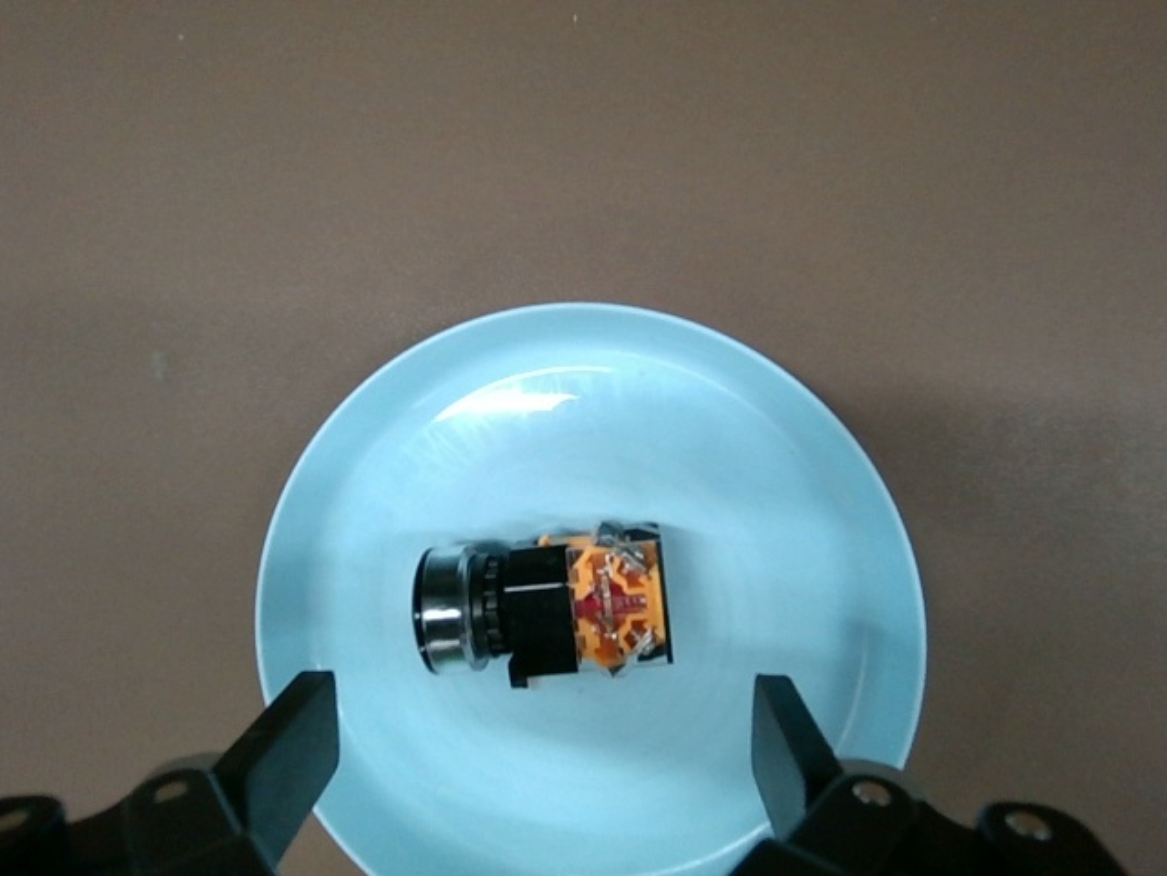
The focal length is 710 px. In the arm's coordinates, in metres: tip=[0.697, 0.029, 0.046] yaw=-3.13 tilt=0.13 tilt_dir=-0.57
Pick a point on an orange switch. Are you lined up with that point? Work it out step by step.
Orange switch: at (547, 612)
Spot straight below the gripper: (557, 684)
Error right in the image ≈ -0.002 m
Error up in the image ≈ 0.019 m
Image right, in the arm's axes = (cos(yaw), sin(yaw)) = (cos(-3.13), sin(-3.13)) = (-1.000, -0.012)
Image up, in the arm's axes = (-sin(yaw), cos(yaw)) = (0.012, -1.000)
Move = error right · image right + error up · image up = -0.002 · (-1.000, -0.012) + 0.019 · (0.012, -1.000) = (0.002, -0.019) m
Target = tip + move = (0.697, 0.029) + (0.002, -0.019) = (0.699, 0.010) m
Distance to move = √(0.002² + (-0.019)²) = 0.019 m
Lined up (within 0.02 m)? 0.019 < 0.02, so yes
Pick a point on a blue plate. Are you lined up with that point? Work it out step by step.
Blue plate: at (821, 493)
Spot straight below the gripper: (557, 684)
Error right in the image ≈ 0.072 m
Error up in the image ≈ 0.047 m
Image right, in the arm's axes = (cos(yaw), sin(yaw)) = (cos(-3.13), sin(-3.13)) = (-1.000, -0.012)
Image up, in the arm's axes = (-sin(yaw), cos(yaw)) = (0.012, -1.000)
Move = error right · image right + error up · image up = 0.072 · (-1.000, -0.012) + 0.047 · (0.012, -1.000) = (-0.071, -0.048) m
Target = tip + move = (0.697, 0.029) + (-0.071, -0.048) = (0.626, -0.019) m
Distance to move = √((-0.071)² + (-0.048)²) = 0.086 m
Lined up (within 0.02 m)? 0.086 ≥ 0.02, so no
